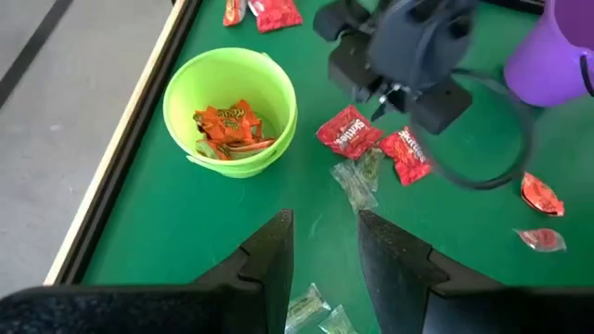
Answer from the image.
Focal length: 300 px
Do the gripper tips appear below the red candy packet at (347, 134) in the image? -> Yes.
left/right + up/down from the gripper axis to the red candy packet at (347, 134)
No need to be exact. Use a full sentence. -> The sideways and vertical offset from the gripper's axis to the red candy packet at (347, 134) is 0.06 metres to the right and 0.05 metres down.
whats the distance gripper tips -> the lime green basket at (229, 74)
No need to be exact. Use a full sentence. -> Measured from the fingertips, the lime green basket is 0.33 metres away.
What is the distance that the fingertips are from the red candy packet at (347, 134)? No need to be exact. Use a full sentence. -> The red candy packet at (347, 134) is located 0.36 metres from the end effector's fingertips.
